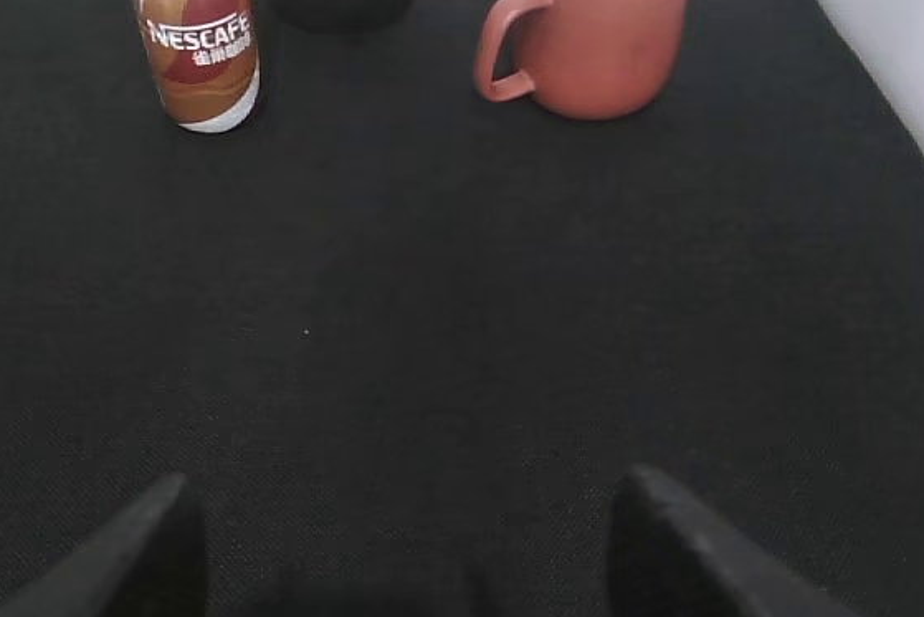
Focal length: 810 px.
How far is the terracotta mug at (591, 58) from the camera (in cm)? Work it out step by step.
Real span: about 9.4 cm
Edge pixels: (476, 58), (675, 58)
Apparent span = 675 - 476 = 199 px
Distance = focal length * real span / apparent span = 810 * 9.4 / 199 = 38.3 cm
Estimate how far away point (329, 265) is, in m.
0.336
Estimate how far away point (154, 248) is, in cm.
34.1
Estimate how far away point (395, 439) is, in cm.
28.8
